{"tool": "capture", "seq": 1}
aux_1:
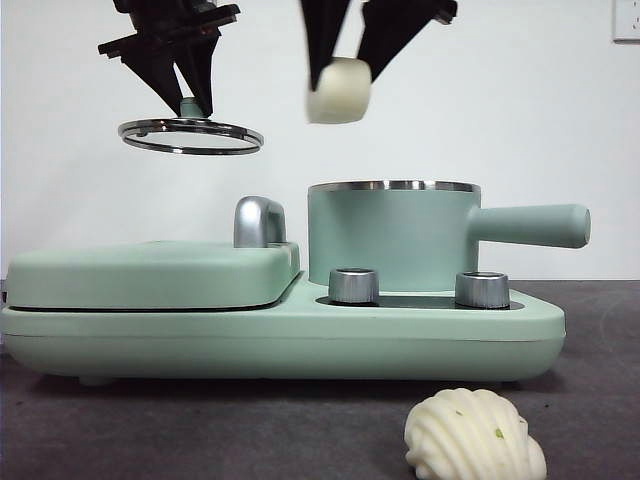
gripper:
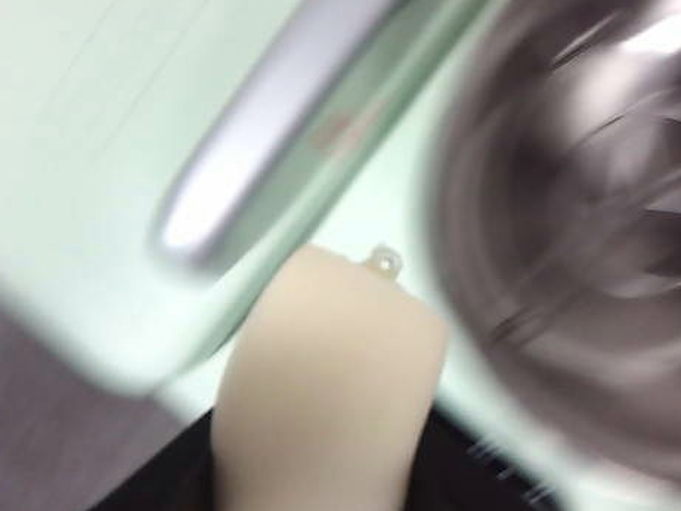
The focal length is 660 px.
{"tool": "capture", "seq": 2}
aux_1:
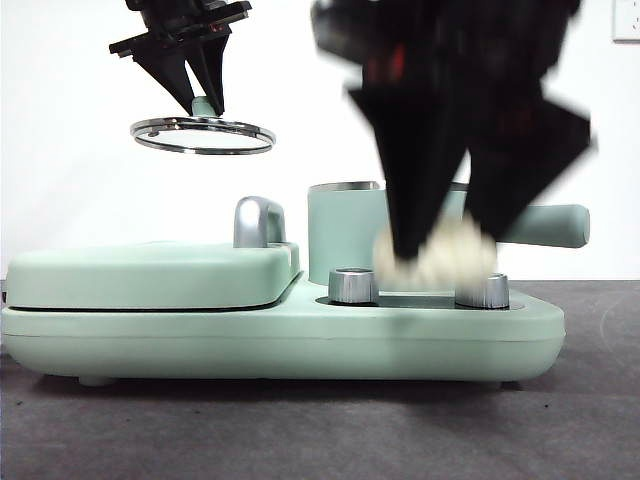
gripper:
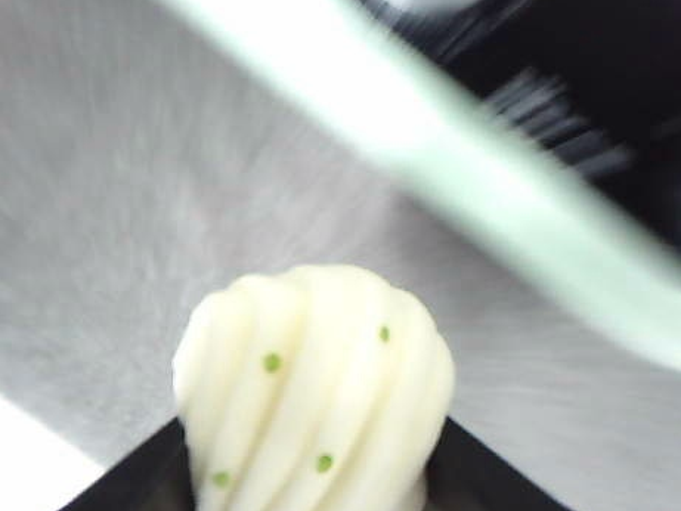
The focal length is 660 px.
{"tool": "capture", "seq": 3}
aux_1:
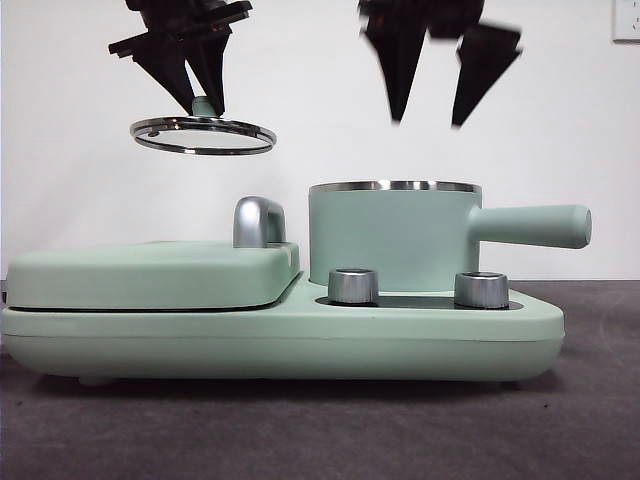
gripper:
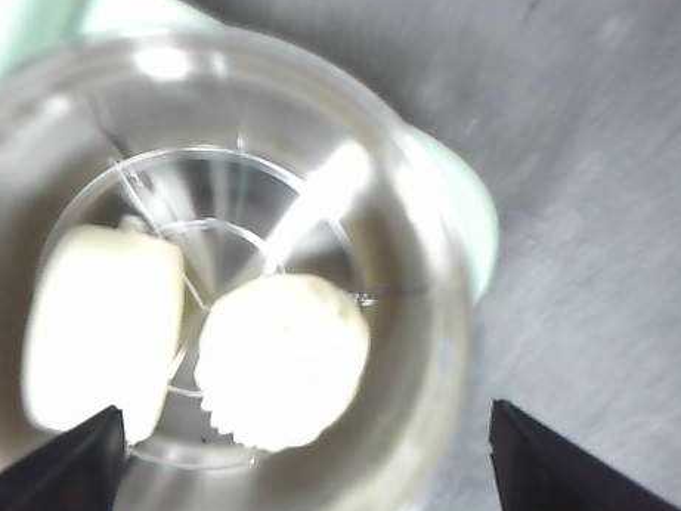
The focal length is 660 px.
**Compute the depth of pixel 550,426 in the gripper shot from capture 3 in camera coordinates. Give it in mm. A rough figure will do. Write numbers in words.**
three hundred twenty-eight millimetres

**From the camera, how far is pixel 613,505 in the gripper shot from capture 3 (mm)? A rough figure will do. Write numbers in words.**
eighty-five millimetres

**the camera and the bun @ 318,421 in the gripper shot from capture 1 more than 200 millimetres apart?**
no

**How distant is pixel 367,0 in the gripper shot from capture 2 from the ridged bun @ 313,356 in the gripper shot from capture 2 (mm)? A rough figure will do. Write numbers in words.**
seventy-three millimetres

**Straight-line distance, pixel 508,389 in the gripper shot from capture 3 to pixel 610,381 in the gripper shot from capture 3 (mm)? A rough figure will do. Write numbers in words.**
fifty millimetres

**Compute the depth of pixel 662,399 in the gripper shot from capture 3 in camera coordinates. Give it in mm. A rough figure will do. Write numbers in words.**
three hundred thirty-two millimetres

